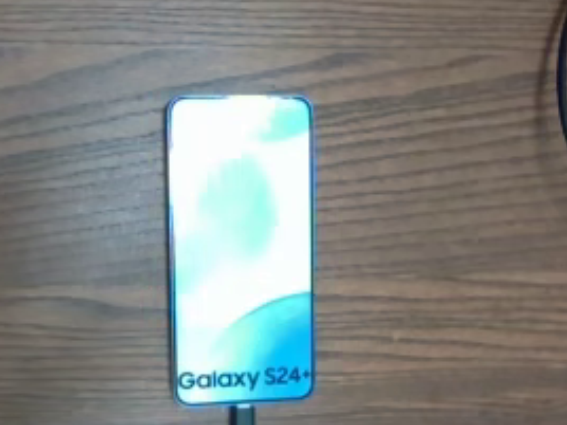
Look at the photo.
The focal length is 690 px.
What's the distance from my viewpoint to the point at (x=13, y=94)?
Approximately 32.6 centimeters
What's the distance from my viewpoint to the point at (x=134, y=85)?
Approximately 34.6 centimeters
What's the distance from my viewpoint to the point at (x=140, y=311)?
Approximately 34.5 centimeters
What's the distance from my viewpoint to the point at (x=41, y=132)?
Approximately 33.0 centimeters
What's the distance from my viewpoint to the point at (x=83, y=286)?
Approximately 33.5 centimeters
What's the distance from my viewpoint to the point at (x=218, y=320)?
Approximately 34.9 centimeters
